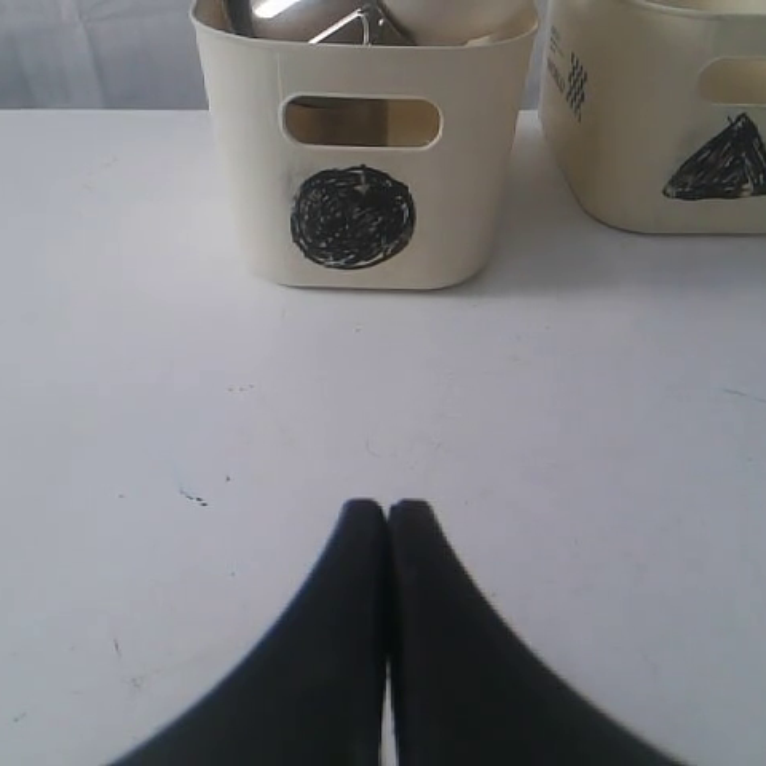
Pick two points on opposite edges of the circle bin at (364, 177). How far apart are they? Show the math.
Real size ~ 15.1 cm
Opposite edges: (216, 143), (510, 149)
Apparent size = sqrt((510 - 216)**2 + (149 - 143)**2) = 294 px
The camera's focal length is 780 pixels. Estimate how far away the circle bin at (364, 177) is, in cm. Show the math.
Depth = focal length * real size / apparent size = 780 * 15.1 / 294 = 40.1 cm
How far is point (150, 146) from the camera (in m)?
0.625
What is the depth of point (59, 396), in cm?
37.8
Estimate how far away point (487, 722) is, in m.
0.065
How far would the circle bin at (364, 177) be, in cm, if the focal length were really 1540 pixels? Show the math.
Depth = focal length * real size / apparent size = 1540 * 15.1 / 294 = 79.1 cm
